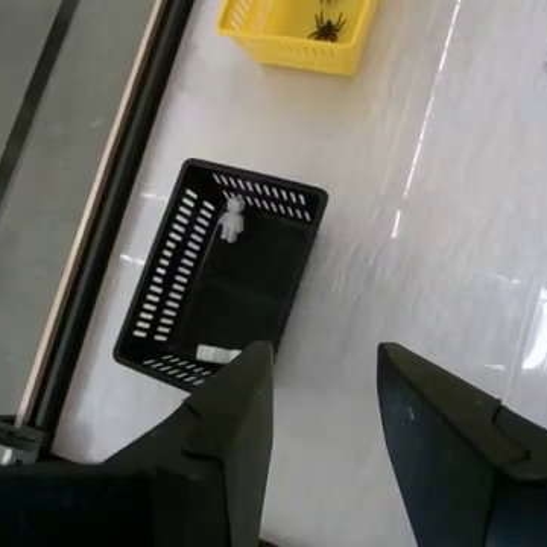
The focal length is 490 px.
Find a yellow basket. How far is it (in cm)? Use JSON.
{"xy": [249, 23], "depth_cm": 40.1}
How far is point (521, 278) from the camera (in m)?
0.33
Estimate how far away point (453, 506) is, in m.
0.07
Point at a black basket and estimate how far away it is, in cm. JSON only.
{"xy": [219, 286], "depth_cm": 38.5}
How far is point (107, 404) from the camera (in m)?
0.40
